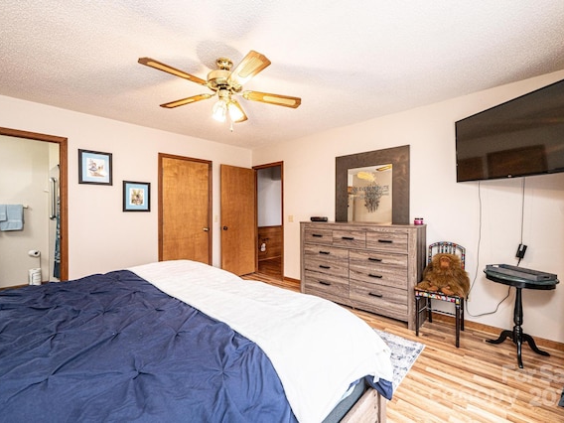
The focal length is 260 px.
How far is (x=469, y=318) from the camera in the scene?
2.69 m

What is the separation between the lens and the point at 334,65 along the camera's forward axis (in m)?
2.09

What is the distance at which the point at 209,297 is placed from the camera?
1.64 meters

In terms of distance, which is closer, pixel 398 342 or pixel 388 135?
pixel 398 342

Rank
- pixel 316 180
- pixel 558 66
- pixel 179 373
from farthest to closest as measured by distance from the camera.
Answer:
pixel 316 180 > pixel 558 66 > pixel 179 373

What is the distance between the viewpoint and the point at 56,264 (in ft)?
12.7

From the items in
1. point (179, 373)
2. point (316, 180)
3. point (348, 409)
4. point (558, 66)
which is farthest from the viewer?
point (316, 180)

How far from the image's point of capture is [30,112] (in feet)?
9.43

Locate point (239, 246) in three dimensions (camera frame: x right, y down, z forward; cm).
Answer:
(-76, 64, 471)

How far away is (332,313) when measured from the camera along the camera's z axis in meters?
1.40

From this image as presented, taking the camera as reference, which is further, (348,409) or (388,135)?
(388,135)

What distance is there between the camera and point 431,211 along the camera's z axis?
2.93 metres

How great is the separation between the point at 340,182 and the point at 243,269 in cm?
238

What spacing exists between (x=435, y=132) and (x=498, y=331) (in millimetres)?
2153

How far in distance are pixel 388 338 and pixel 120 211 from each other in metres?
3.59

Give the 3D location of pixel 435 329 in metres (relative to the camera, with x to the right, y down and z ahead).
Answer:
(1.62, 1.24, 2.70)

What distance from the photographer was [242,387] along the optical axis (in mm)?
888

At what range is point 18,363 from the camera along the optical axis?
95cm

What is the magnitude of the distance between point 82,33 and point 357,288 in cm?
334

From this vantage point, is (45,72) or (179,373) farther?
(45,72)

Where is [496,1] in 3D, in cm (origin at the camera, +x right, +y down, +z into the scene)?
(122, -119, 144)

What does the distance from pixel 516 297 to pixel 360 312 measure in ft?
4.93

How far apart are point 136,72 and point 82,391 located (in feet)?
7.65
